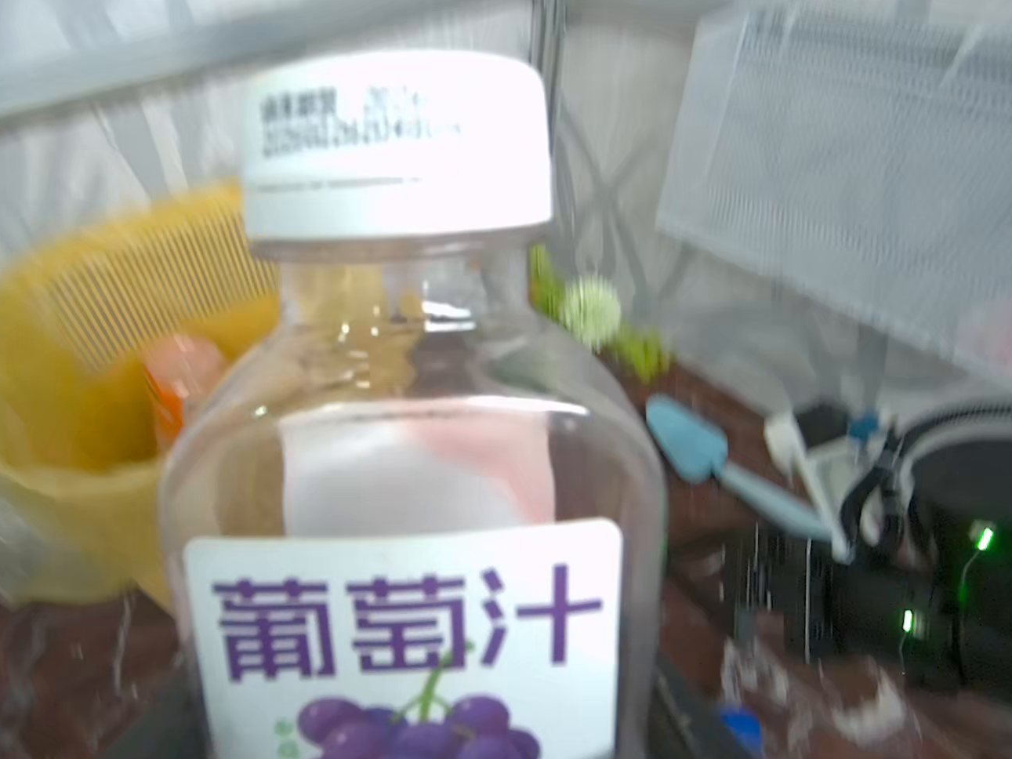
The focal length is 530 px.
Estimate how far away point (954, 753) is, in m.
0.398
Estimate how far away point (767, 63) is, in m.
0.503
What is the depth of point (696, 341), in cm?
72.8
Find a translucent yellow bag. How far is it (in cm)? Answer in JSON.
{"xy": [89, 509], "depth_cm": 24.0}
